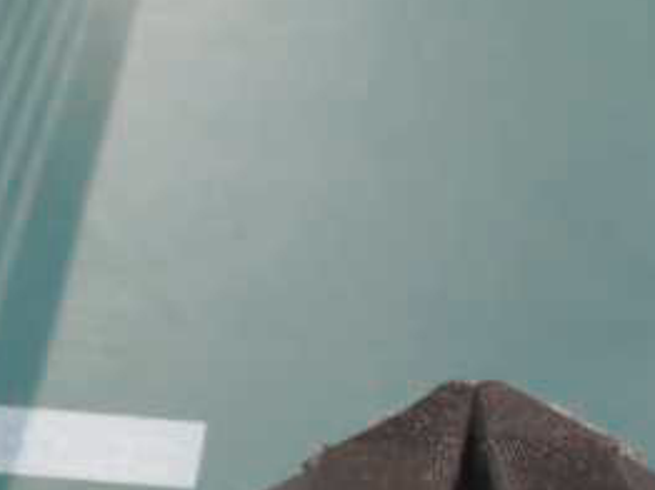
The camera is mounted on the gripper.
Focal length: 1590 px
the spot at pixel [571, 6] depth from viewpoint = 46 centimeters
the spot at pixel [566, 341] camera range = 36 centimeters
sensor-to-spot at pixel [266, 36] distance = 45 centimeters
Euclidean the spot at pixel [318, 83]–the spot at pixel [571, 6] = 8 centimeters
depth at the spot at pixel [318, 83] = 43 centimeters
